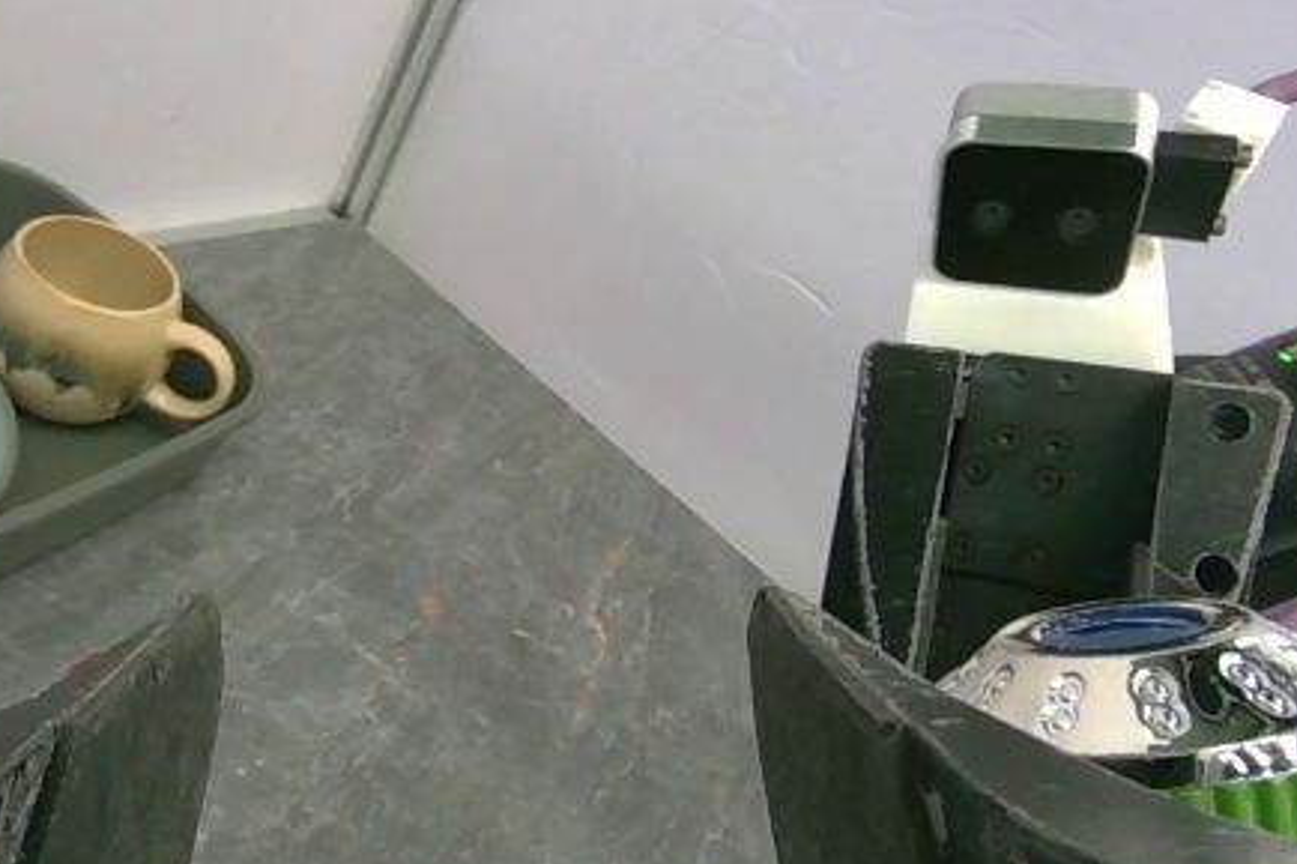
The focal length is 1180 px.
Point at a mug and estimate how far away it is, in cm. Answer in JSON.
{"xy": [79, 306], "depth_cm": 57.2}
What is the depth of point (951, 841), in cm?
8.4
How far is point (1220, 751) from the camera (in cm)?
16.1
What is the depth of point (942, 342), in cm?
27.5
